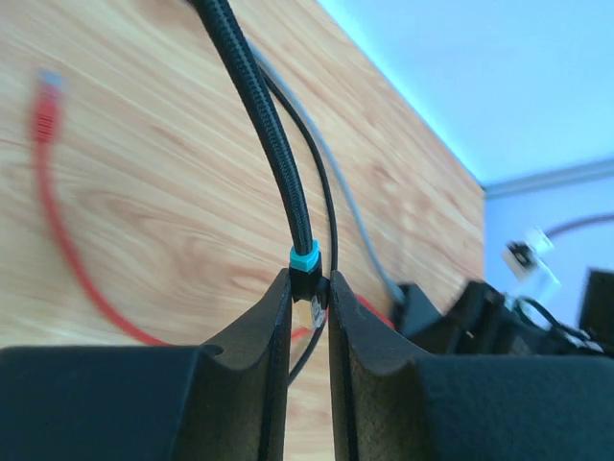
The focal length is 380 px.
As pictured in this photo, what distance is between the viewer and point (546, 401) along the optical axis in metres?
0.03

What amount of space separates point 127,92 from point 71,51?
3.8 cm

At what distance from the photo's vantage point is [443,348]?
365 millimetres

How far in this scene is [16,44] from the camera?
217mm

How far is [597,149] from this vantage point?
2.085ft

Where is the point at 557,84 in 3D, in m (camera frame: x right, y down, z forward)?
(0.342, -0.207, 0.518)

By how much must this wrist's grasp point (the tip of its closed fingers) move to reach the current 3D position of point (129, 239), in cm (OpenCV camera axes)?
(-12.2, -1.6, 10.0)

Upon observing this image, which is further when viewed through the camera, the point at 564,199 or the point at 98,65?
the point at 564,199

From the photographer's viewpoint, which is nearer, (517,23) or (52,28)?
(52,28)

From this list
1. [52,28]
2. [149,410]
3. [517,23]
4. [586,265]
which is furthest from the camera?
[586,265]

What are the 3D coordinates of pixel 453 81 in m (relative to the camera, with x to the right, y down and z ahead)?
(0.202, -0.219, 0.536)

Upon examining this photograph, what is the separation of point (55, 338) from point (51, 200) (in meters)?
0.08

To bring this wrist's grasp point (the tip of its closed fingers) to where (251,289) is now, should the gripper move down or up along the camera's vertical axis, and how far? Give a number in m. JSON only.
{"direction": "down", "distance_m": 0.027}

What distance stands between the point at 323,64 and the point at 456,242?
37.6 centimetres

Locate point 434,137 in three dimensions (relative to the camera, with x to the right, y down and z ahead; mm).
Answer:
(206, -163, 636)

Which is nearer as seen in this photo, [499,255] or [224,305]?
[224,305]

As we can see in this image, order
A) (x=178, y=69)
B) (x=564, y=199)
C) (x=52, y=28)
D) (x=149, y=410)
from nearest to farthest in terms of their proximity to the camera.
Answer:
1. (x=149, y=410)
2. (x=52, y=28)
3. (x=178, y=69)
4. (x=564, y=199)

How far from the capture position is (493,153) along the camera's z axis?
684mm

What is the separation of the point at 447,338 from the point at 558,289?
1.403 feet

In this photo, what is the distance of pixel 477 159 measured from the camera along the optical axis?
2.327 feet

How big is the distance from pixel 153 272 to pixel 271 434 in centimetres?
21.4

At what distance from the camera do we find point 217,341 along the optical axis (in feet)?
0.27

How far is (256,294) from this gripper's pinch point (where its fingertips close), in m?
0.18

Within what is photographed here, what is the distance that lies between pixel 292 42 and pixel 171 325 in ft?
1.02

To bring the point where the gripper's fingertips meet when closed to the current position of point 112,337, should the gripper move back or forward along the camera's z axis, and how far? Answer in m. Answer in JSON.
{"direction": "forward", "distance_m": 0.084}

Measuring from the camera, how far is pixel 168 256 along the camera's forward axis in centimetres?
26.7

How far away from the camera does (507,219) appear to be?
767 mm
